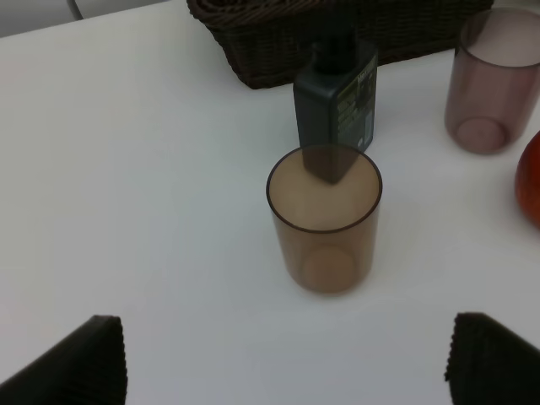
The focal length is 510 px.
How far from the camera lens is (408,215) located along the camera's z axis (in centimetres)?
41.0

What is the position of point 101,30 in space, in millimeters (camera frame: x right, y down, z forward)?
(-201, -202, 621)

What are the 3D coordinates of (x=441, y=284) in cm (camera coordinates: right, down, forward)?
(12.4, 6.1, 37.1)

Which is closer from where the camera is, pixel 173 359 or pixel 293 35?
pixel 173 359

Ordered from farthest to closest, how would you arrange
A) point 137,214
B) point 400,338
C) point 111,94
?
point 111,94, point 137,214, point 400,338

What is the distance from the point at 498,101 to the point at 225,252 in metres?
0.238

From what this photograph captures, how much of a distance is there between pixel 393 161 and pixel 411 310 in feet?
0.453

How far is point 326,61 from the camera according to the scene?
0.359 metres

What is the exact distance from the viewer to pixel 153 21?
0.618 metres

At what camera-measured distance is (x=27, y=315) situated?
1.328 feet

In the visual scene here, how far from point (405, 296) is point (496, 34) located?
0.217 meters

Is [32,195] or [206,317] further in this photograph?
[32,195]

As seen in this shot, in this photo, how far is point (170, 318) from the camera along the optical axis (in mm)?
386

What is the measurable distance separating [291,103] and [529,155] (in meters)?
0.223

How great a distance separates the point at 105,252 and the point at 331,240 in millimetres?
210

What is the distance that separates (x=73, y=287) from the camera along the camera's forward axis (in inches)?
16.29

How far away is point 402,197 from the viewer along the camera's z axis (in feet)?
1.380

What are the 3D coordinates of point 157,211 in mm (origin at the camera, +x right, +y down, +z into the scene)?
(-97, 10, 448)

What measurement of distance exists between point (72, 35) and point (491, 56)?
47.0 cm

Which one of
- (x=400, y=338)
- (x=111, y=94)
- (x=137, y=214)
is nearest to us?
(x=400, y=338)

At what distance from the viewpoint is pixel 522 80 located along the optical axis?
0.366 m

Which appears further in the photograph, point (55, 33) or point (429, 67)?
point (55, 33)

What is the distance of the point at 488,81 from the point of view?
37.6 cm
